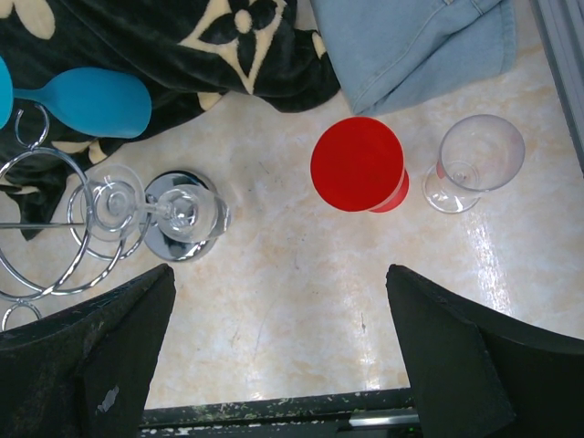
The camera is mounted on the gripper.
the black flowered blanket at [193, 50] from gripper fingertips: 0.37 m.
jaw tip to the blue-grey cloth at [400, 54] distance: 0.37 m.
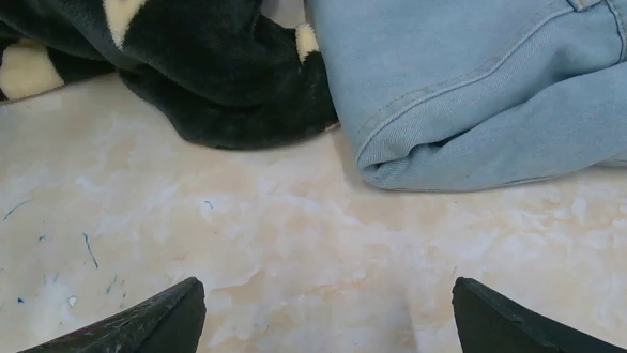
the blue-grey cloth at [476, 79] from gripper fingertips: 0.15 m.
